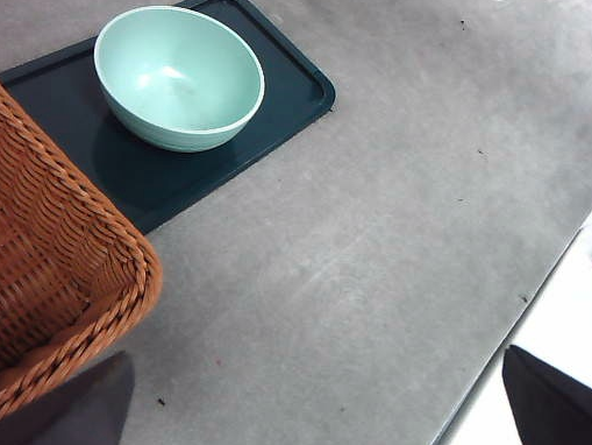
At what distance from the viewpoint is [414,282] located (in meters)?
0.436

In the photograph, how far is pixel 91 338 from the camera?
0.283 metres

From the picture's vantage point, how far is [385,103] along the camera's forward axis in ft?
1.747

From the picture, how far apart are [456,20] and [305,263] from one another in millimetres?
407

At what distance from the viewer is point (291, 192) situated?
44.3cm

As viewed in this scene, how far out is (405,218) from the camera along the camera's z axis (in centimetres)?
46.7

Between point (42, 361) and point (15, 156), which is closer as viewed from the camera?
point (42, 361)

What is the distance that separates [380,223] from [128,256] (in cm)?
22.4

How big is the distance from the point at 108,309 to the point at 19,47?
25.2 cm

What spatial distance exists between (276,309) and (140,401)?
0.110 meters

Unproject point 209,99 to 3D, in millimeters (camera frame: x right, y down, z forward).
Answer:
(-72, -102, 449)

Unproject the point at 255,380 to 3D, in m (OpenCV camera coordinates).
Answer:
(-0.028, 0.107, 0.357)

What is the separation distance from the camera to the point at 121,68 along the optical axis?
41.2 cm

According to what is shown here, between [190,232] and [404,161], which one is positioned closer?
[190,232]

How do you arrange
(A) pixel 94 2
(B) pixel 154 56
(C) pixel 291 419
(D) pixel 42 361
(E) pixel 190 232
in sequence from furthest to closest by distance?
(A) pixel 94 2, (B) pixel 154 56, (E) pixel 190 232, (C) pixel 291 419, (D) pixel 42 361

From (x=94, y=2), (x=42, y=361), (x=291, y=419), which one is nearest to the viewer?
(x=42, y=361)

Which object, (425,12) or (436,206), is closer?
(436,206)

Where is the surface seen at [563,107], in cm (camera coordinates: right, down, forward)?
(32.2, -13.8, 62.8)

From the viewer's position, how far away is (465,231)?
482mm

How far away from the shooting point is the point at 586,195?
0.563 metres

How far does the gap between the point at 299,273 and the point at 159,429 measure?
147mm

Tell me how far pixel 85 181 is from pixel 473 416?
0.320 metres

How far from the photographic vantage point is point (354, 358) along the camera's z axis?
1.268ft
